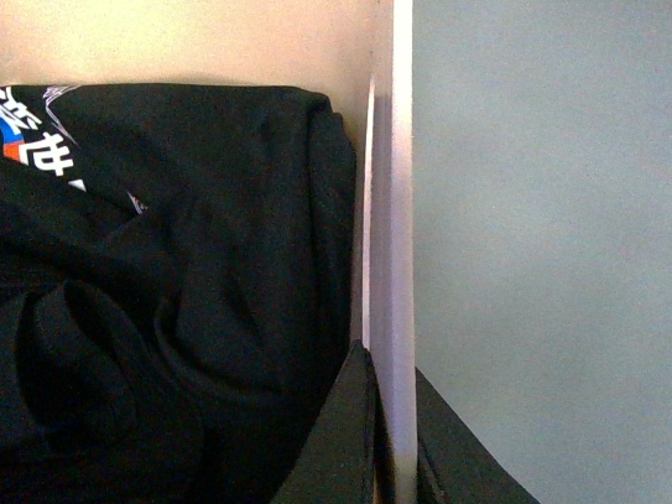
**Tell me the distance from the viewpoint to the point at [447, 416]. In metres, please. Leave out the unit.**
0.077

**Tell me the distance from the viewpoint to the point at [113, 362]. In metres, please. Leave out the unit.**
0.219

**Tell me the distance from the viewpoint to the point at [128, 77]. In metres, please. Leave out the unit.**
0.256

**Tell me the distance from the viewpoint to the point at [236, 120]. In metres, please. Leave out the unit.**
0.239

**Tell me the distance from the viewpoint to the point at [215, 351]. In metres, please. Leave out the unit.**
0.205

